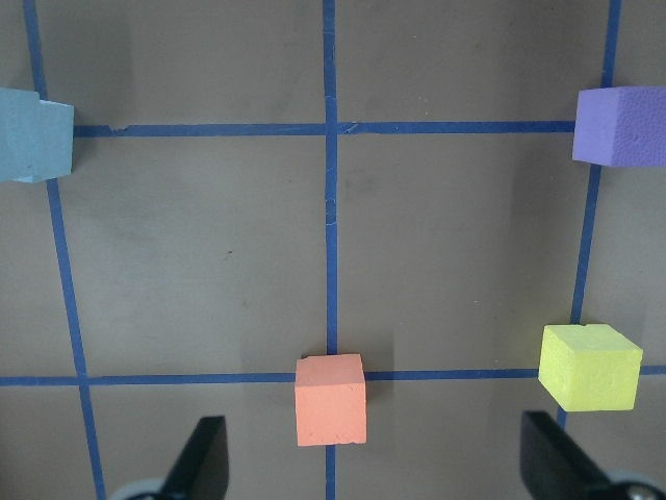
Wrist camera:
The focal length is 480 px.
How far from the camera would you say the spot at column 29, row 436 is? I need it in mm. The camera is 490 millimeters from the spot at column 29, row 436.
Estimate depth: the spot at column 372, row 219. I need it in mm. That's 440 millimeters.
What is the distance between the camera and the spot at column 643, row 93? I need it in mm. Somewhere near 357 millimeters.
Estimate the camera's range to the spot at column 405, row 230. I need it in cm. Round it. I'd say 44 centimeters.
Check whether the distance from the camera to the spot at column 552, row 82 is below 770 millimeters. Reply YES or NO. YES.
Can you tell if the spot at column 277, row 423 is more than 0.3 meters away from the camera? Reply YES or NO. YES.
